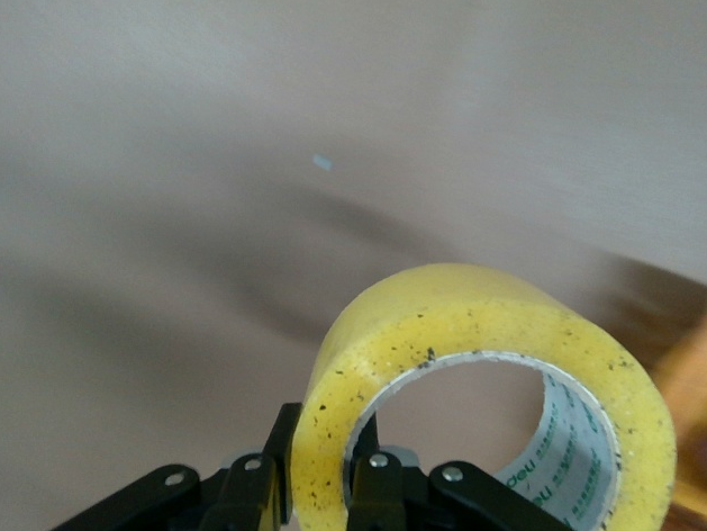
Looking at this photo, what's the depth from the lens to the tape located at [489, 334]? around 11.0 centimeters
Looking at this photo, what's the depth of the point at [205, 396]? around 37.0 centimeters
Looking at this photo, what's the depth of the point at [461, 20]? around 27.7 centimeters
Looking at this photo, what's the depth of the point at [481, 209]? around 29.8 centimeters
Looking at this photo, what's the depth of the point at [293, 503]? around 12.1 centimeters
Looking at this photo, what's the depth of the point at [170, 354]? around 36.8 centimeters
